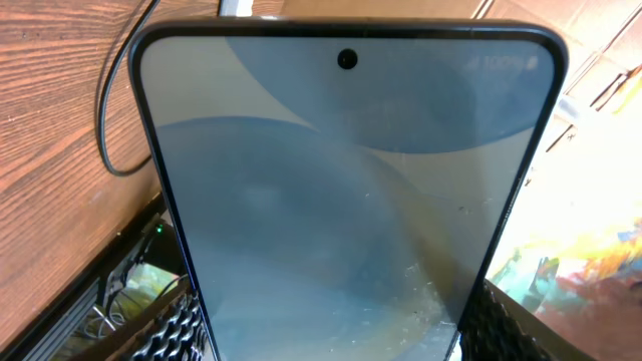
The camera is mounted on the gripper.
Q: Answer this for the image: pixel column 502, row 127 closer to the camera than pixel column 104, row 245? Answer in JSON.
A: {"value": true}
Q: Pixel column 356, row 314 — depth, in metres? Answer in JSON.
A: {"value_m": 0.091}
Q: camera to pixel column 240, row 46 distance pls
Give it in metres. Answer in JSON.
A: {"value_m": 0.054}
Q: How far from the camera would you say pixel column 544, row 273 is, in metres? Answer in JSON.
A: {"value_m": 1.215}
